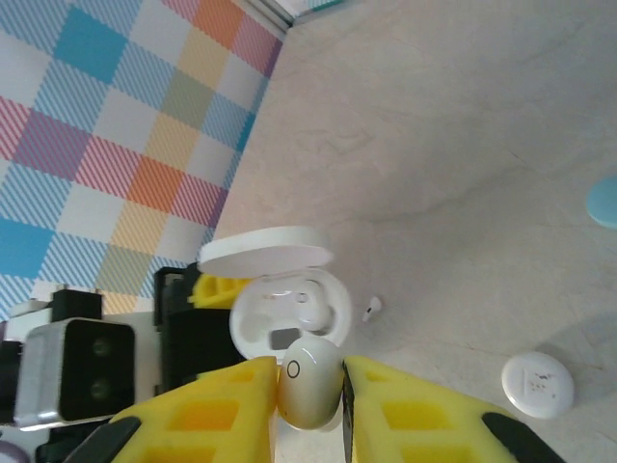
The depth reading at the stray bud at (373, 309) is 428 mm.
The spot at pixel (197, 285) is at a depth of 199 mm.
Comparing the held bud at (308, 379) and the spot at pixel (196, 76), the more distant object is the spot at pixel (196, 76).
